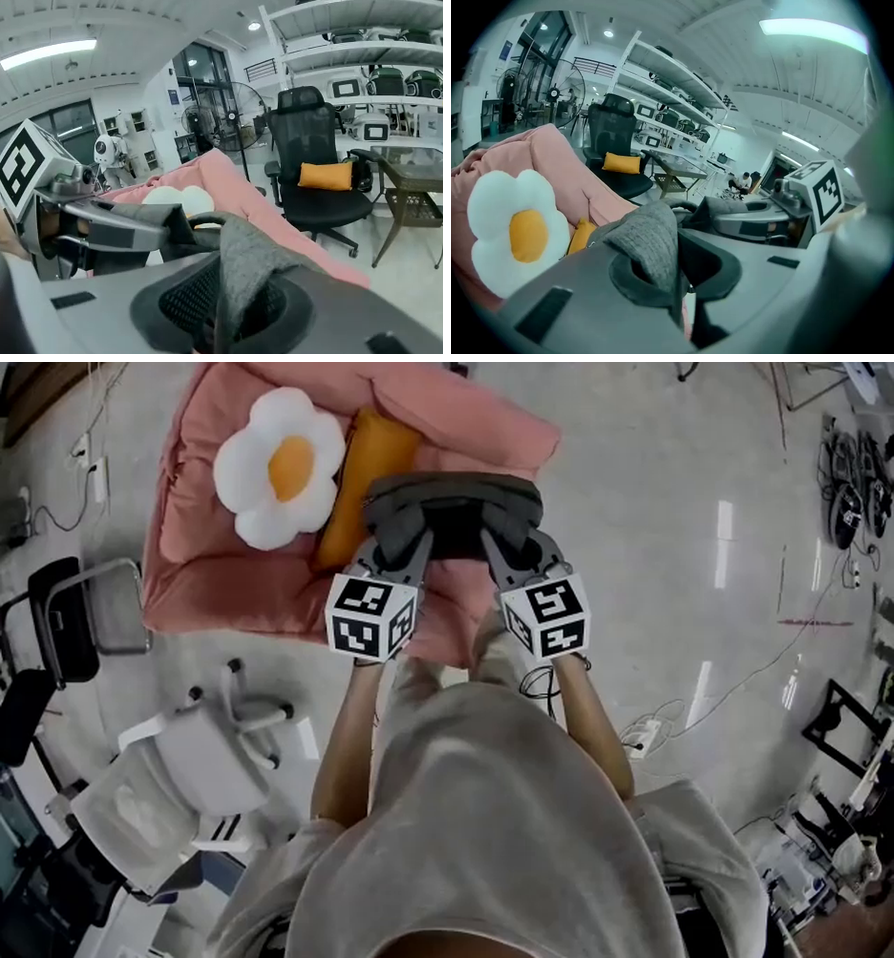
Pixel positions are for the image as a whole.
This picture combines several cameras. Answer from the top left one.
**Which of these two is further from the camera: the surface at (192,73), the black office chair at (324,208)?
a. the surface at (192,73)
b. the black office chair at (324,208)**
a

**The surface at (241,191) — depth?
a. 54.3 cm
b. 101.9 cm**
a

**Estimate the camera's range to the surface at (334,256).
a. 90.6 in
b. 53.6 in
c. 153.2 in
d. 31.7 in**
d

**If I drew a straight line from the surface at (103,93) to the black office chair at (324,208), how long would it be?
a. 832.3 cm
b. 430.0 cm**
b

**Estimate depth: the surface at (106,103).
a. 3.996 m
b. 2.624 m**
b

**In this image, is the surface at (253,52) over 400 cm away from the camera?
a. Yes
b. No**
a

